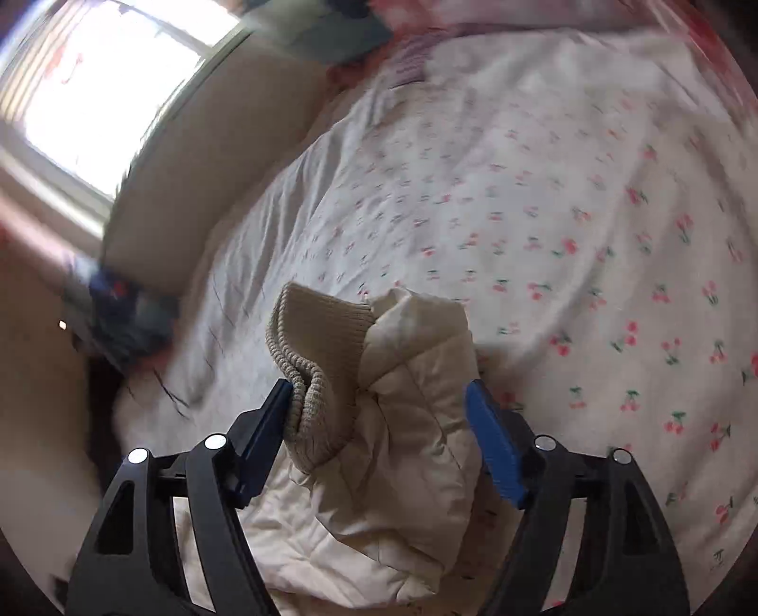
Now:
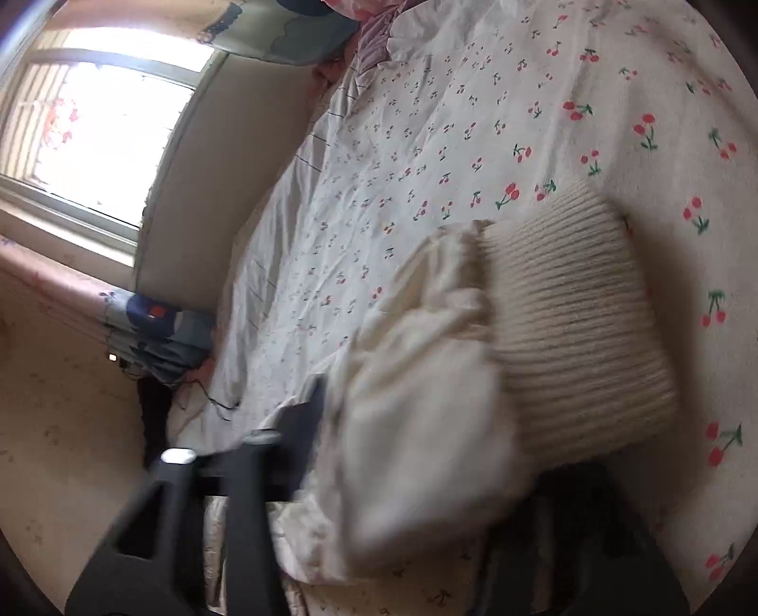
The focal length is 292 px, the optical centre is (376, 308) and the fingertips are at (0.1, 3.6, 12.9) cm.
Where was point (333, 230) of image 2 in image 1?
[351, 238]
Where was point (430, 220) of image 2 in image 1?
[480, 253]
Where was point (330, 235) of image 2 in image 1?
[346, 243]
